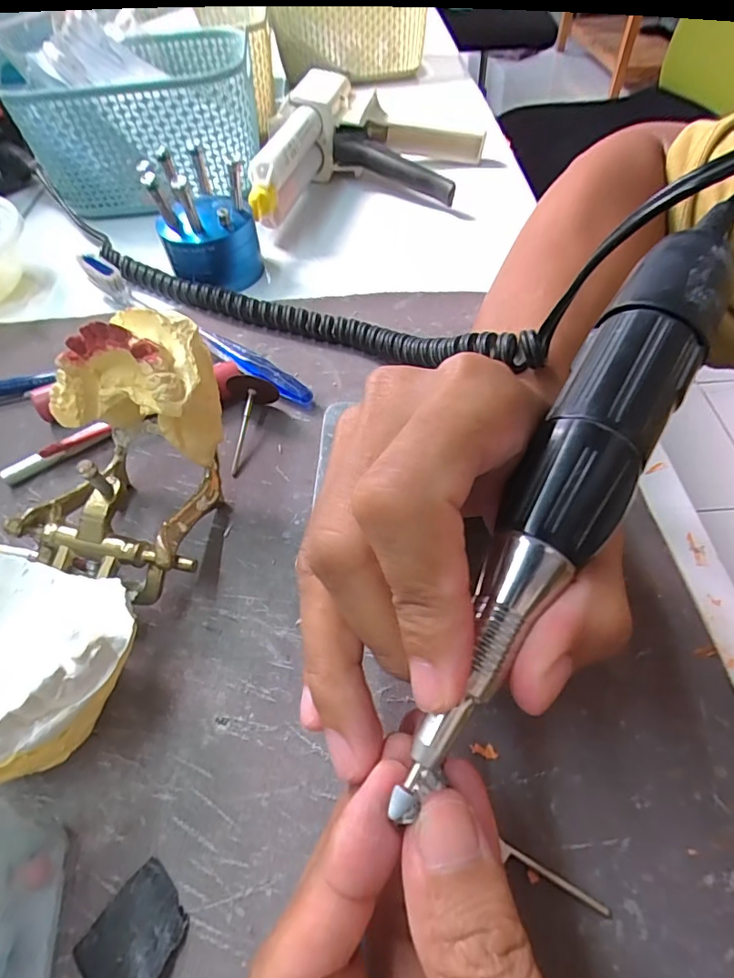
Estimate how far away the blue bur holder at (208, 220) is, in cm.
31.4
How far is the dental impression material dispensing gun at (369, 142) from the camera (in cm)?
38.8
